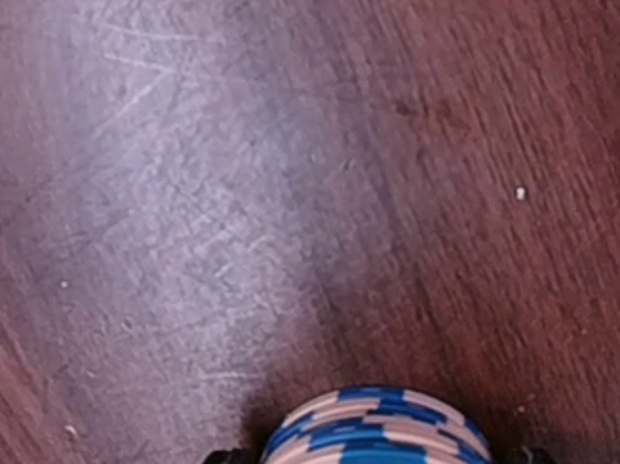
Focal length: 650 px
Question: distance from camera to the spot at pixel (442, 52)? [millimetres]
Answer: That's 85 millimetres.

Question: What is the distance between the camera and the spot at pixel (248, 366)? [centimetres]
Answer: Close to 10.1 centimetres.

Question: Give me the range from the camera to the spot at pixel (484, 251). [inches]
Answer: 3.6 inches, roughly.

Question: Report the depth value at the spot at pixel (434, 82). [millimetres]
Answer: Roughly 86 millimetres.

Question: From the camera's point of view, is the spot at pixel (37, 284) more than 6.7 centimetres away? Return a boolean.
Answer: True

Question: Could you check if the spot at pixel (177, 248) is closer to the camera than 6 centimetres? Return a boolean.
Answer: False

